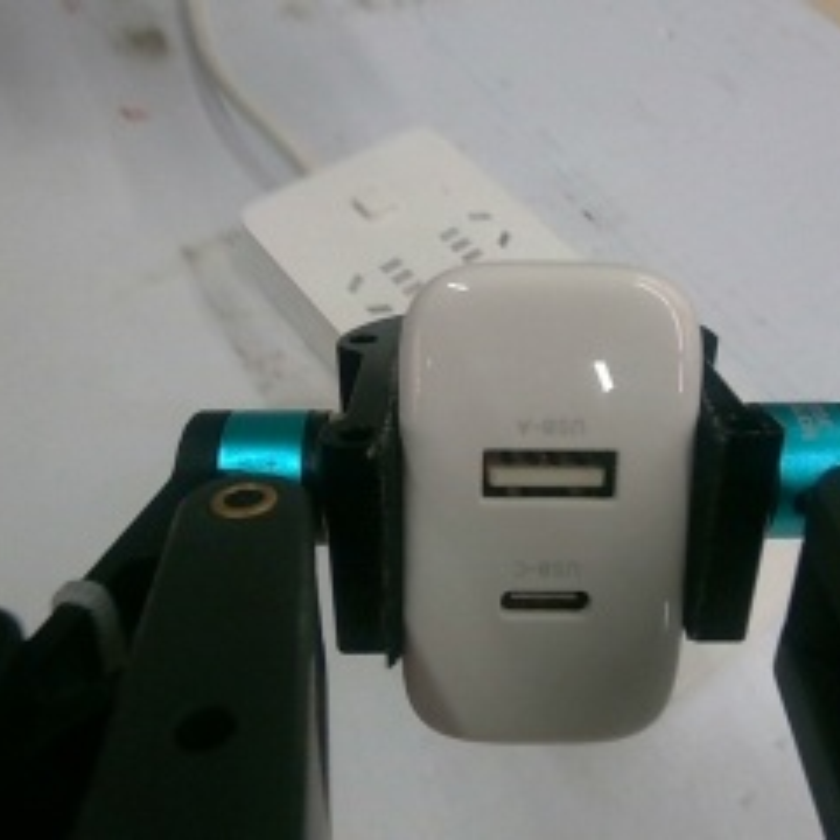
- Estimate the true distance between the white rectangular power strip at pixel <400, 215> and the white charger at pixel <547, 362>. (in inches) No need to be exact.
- 7in.
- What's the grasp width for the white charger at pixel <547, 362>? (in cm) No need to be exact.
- 3cm.
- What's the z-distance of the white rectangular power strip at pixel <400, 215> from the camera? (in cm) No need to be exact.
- 27cm.
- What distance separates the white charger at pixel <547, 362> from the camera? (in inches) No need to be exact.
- 4in.
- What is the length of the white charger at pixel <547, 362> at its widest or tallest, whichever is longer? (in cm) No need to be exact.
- 6cm.
